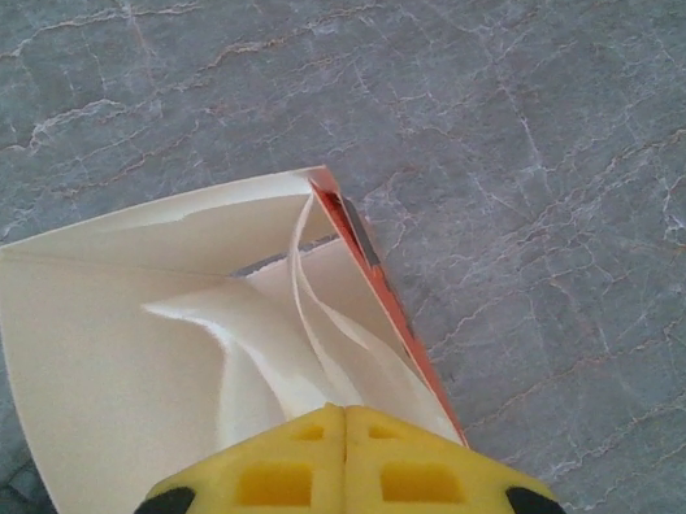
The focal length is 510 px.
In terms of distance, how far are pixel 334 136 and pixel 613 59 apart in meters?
0.12

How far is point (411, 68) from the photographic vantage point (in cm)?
21.2

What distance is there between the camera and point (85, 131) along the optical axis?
0.21 metres

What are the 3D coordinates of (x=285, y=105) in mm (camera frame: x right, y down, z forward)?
(-24, -63, 211)

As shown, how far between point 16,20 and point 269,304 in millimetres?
166

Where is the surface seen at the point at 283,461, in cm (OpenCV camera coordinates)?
(-0.8, 2.8, 7.1)

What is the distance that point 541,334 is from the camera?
202 mm

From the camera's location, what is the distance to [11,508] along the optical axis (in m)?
0.19

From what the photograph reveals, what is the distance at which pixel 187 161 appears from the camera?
208 mm

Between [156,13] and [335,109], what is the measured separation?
0.09 metres

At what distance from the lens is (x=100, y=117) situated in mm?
210

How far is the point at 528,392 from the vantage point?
0.654 ft

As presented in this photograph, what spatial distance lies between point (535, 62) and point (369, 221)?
9.9 cm

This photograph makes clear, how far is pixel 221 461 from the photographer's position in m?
0.07
